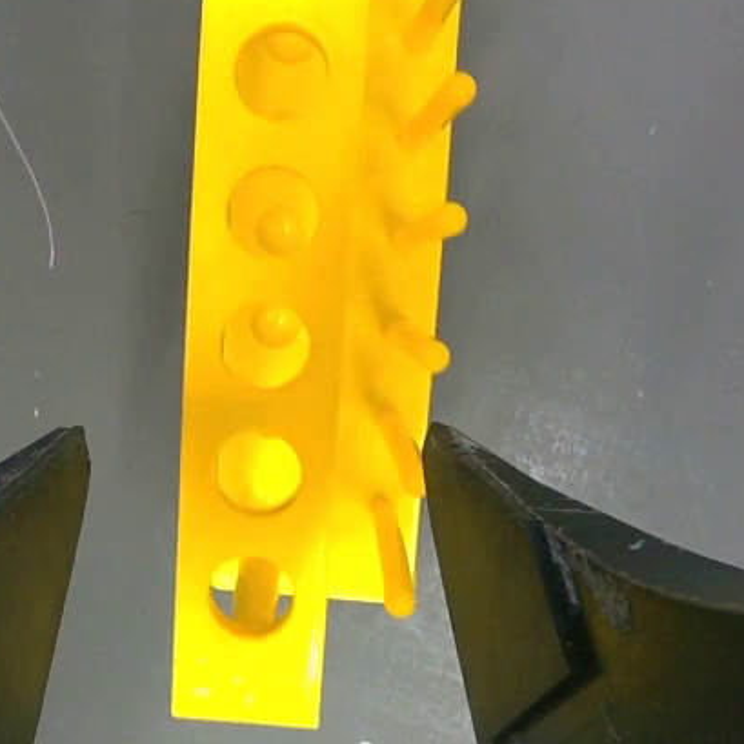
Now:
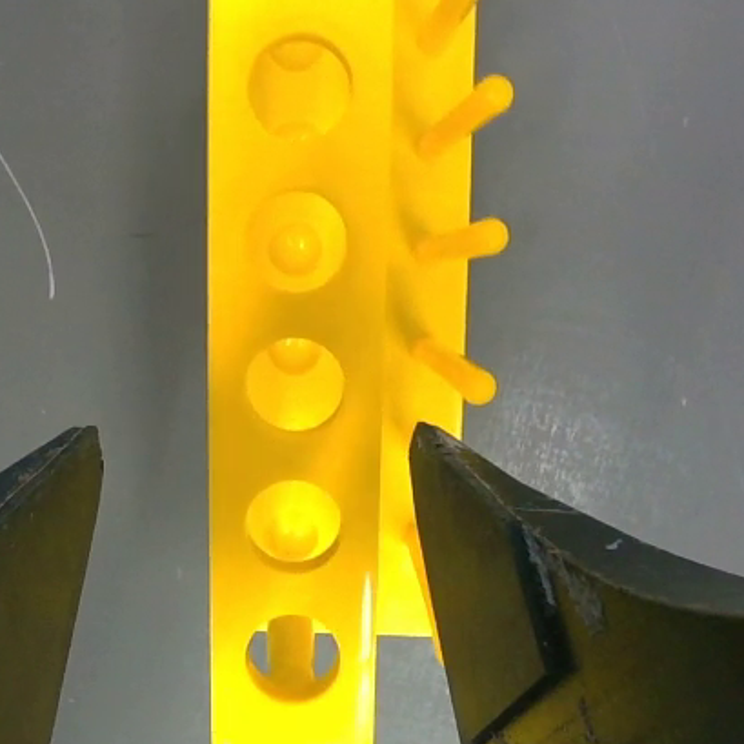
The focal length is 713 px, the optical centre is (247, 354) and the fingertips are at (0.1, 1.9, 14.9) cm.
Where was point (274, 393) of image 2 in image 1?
[245, 353]
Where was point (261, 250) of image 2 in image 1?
[240, 225]
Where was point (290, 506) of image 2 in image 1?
[254, 456]
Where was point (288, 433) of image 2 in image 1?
[256, 390]
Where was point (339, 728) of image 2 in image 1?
[291, 665]
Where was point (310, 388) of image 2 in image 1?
[279, 349]
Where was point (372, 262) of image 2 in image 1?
[342, 239]
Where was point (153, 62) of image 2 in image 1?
[155, 50]
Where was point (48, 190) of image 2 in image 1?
[53, 166]
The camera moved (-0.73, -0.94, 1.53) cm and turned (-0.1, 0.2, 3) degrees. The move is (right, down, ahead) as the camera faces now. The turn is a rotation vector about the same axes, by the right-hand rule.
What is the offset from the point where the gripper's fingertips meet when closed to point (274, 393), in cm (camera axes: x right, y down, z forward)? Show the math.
In image 1: (245, 353)
Lens distortion: small
Without the rotation = (245, 353) rotated by (0.1, -0.2, -3) degrees = (242, 352)
Shift in y = 352 - 393 = -41 px
Pixels from centre = 352 - 354 = -2 px
Depth = (focal length * move down - pixels from centre * move ahead) / shift = (713 * (-0.94) - (-2) * 1.53) / (-41) = (-670.22 - (-3.06)) / (-41) = -667.16 / (-41) = 16.3 cm
Right of the camera = (x - centre x) * depth / focal length = (274 - 247) * 16.3 / 713 = 0.6 cm
Down from the camera = (y - centre y) * depth / focal length = (393 - 354) * 16.3 / 713 = 0.9 cm
Offset = (right, down, depth) - fingertips = (0.6, 0.9, 16.3) - (0.1, 1.9, 14.9) = (0.5, -1.0, 1.4) cm
Between the fingers? no
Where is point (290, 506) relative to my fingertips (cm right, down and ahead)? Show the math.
In image 1: (254, 456)
Lens distortion: small
Without the rotation = (254, 456) rotated by (0.1, -0.2, -3) degrees = (257, 454)
Shift in y = 454 - 506 = -52 px
Pixels from centre = 454 - 354 = 100 px
Depth = (focal length * move down - pixels from centre * move ahead) / shift = (713 * (-0.94) - 100 * 1.53) / (-52) = (-670.22 - 153) / (-52) = -823.22 / (-52) = 15.8 cm
Right of the camera = (x - centre x) * depth / focal length = (290 - 247) * 15.8 / 713 = 1.0 cm
Down from the camera = (y - centre y) * depth / focal length = (506 - 354) * 15.8 / 713 = 3.4 cm
Offset = (right, down, depth) - fingertips = (1.0, 3.4, 15.8) - (0.1, 1.9, 14.9) = (0.9, 1.5, 0.9) cm
Between the fingers? maybe
